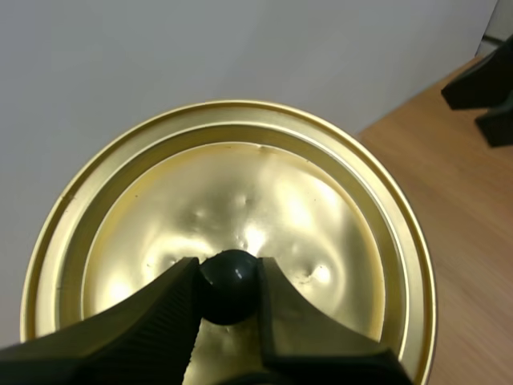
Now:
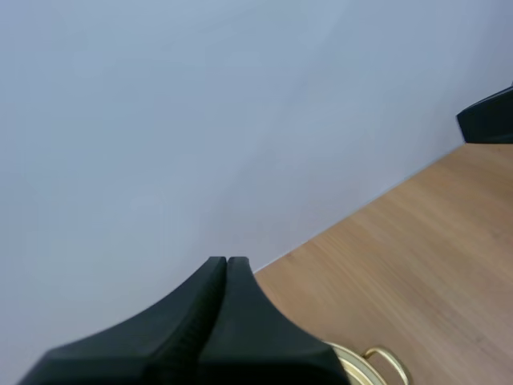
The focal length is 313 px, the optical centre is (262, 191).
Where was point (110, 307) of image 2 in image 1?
hidden
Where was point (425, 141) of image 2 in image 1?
[402, 74]
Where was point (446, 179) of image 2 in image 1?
[420, 114]
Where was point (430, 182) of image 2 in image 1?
[405, 117]
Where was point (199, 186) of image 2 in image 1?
hidden
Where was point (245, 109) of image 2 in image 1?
[211, 34]
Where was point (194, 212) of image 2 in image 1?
hidden
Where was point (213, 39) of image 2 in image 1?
out of view
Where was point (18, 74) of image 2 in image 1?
out of view
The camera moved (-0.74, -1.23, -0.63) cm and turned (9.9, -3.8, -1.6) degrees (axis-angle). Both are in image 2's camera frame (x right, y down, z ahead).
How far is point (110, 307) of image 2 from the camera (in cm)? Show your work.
Same point in image 1: hidden, so can't triangulate
Estimated depth ≈ 39.3 cm
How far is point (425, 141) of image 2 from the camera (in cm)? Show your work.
Same point in image 1: (402, 74)
Lens distortion: small
With the camera's turn undone = (402, 74) rotated by (-9.9, 3.8, 1.6) degrees = (423, 134)
Disparity in y = 134 − 141 = -7 px, too small to triangulate
Estimated depth ≈ 55.0 cm
